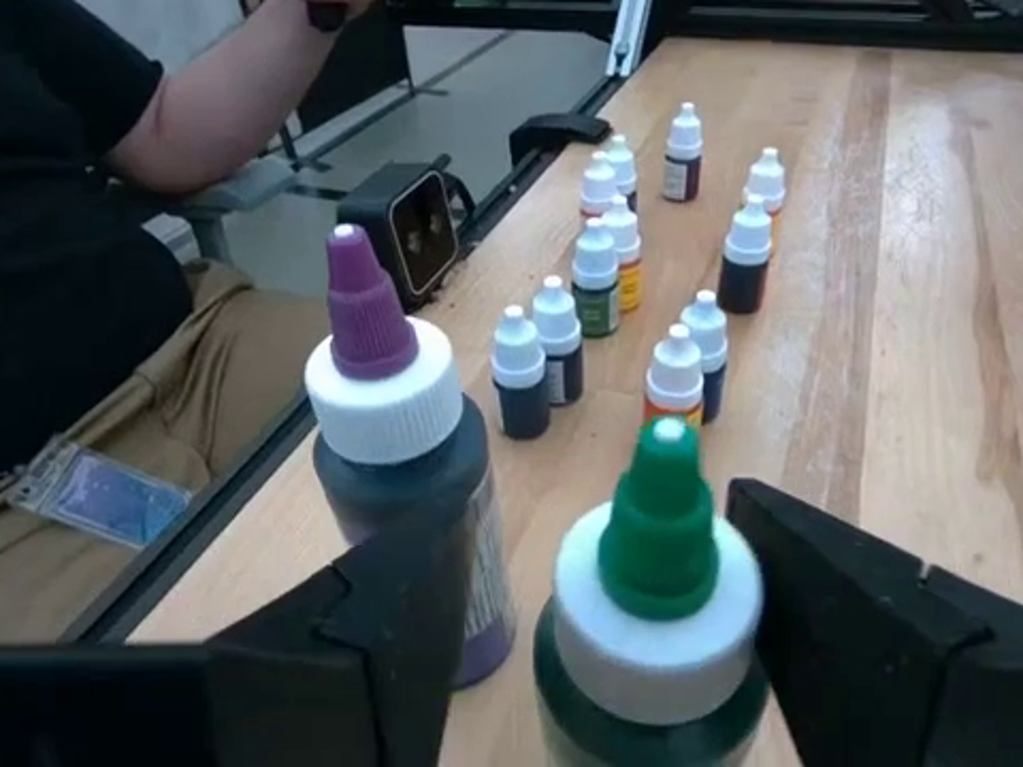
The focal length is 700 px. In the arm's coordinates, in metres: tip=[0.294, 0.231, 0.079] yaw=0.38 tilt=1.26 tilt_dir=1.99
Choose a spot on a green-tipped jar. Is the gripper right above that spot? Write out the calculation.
Green-tipped jar: pixel (657, 608)
Going straight down, the gripper lands at: (618, 752)
Offset right in the image ≈ 0.006 m
Offset up in the image ≈ -0.023 m, ignoring height (the point only appears above the landing spot because of the viewpoint)
Image right, in the arm's axes = (cos(yaw), sin(yaw)) = (cos(0.38), sin(0.38)) = (0.929, 0.371)
Image up, in the arm's axes = (-sin(yaw), cos(yaw)) = (-0.371, 0.929)
Move = offset right × image right + offset up × image up = 0.006 × (0.929, 0.371) + (-0.023) × (-0.371, 0.929) = (0.014, -0.019) m
Target = tip + move = (0.294, 0.231) + (0.014, -0.019) = (0.308, 0.212) m
Length of the move = √(0.014² + (-0.019)²) = 0.024 m
Lined up (within 0.02 m)? 0.024 ≥ 0.02, so no
